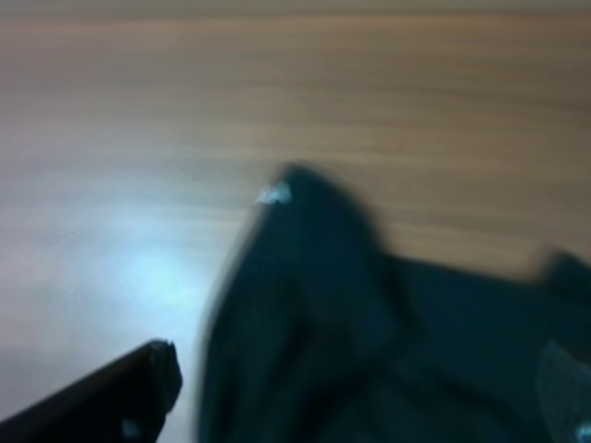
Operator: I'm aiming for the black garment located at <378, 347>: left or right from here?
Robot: Right for the black garment located at <378, 347>.
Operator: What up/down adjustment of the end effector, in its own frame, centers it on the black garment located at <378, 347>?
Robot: It's 168 millimetres down.
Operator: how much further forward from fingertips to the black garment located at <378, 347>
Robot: Approx. 186 millimetres.
